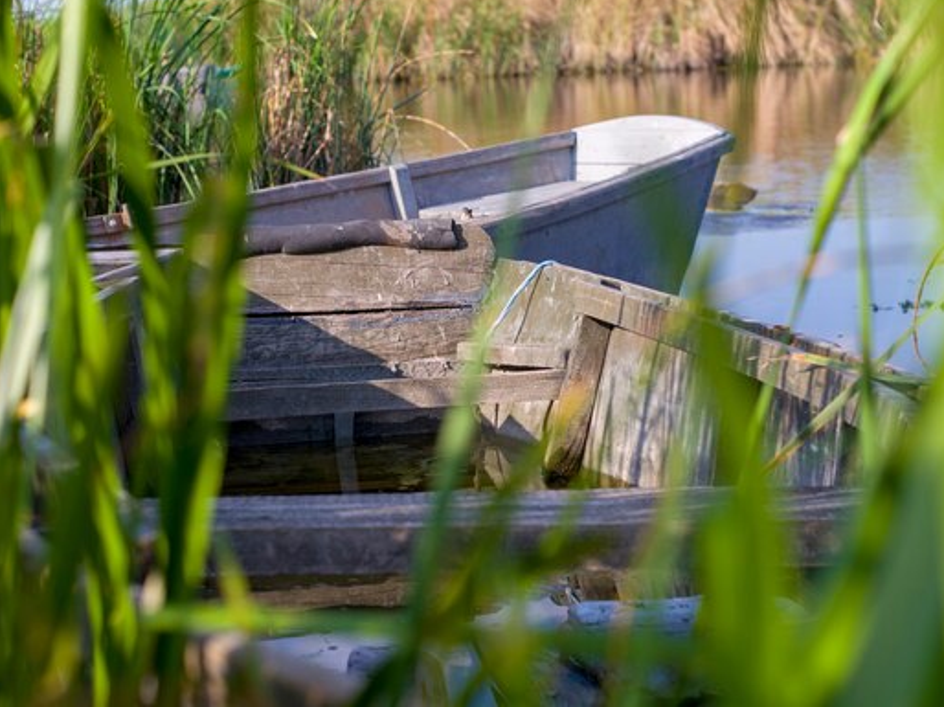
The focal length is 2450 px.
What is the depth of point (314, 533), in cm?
439.2
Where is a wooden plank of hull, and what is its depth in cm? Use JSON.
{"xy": [526, 527], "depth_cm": 437.3}
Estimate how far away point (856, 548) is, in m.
3.338
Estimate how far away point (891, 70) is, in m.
3.389
